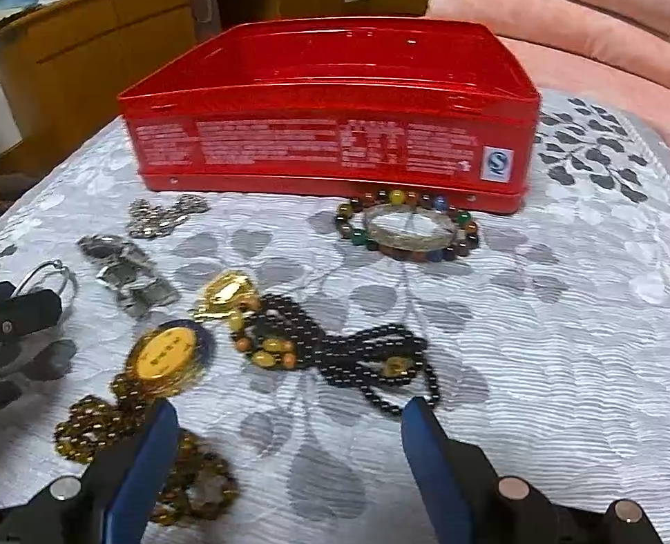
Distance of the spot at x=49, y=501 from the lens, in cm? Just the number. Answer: 5.9
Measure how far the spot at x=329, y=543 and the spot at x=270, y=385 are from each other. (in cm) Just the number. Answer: 6.3
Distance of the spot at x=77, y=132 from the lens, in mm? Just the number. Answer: 1336
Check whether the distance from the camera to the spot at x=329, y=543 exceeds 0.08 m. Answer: Yes
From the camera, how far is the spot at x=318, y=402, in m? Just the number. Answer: 0.148
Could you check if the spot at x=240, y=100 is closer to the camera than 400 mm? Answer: Yes
